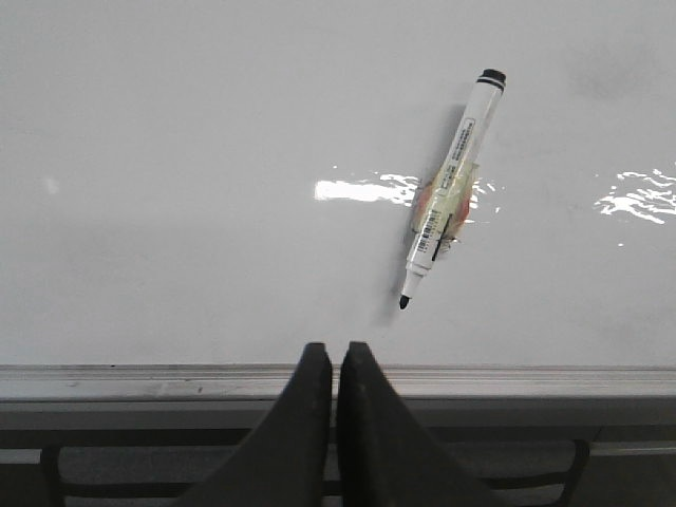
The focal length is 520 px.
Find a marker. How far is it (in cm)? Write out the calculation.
Position in the image: (449, 182)
Edges: (405, 307), (492, 69)
Size in pixels = sqrt((492 - 405)^2 + (307 - 69)^2) = 253 px
Physical size ≈ 13.5 cm
Distance from the camera = focal length * physical size / size in pixels = 520 * 13.5 / 253 = 27.7 cm
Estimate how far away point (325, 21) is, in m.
0.295
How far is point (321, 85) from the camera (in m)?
0.296
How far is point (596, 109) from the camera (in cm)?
31.4
